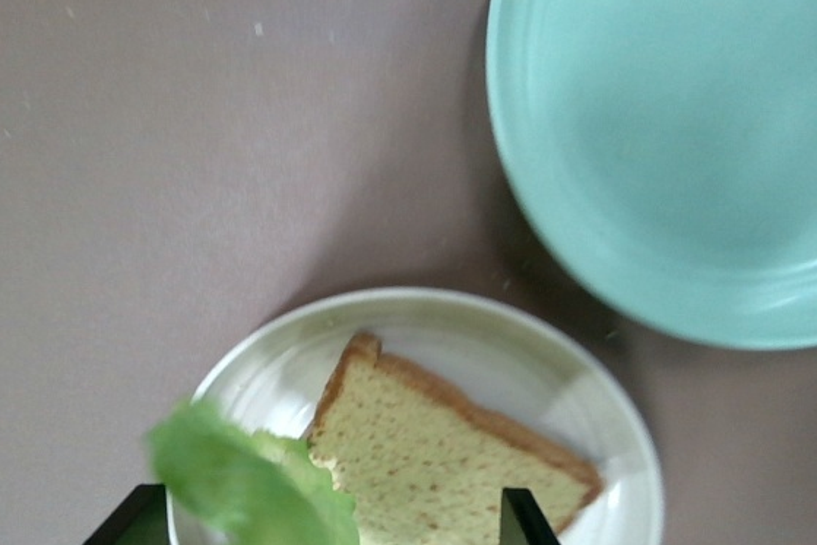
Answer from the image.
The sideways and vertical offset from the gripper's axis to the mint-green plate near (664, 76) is 11.1 centimetres to the right and 13.1 centimetres up.
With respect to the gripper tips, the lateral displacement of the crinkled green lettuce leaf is 2.3 centimetres to the left.
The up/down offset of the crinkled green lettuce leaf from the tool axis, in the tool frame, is 0.8 centimetres up.
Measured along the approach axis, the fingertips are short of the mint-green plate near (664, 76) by 4.7 centimetres.
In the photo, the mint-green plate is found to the right of the gripper.
